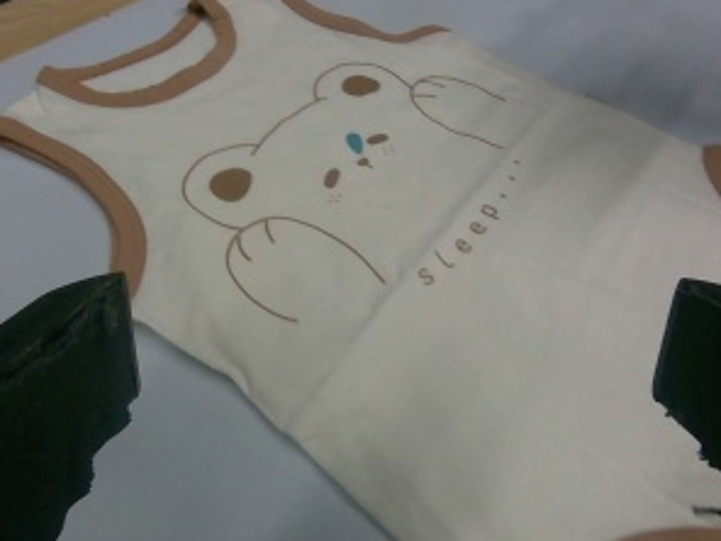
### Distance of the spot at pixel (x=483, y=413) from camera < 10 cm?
Nope.

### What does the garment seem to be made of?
It seems to be made of a soft, thin knit fabric, possibly cotton.

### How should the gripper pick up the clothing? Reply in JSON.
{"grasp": "pinch a fold of fabric or a trimmed edge", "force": "gentle", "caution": "lift slowly and avoid stretching the cloth"}

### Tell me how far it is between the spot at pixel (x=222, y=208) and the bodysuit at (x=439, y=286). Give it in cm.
11.0 cm.

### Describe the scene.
A cream sleeveless garment with brown trim lies spread out on a pale surface. Its front has a line drawing of a bear with a blue nose and the word "sleep..." beneath it. Two dark gripper fingers show at the left and right edges.

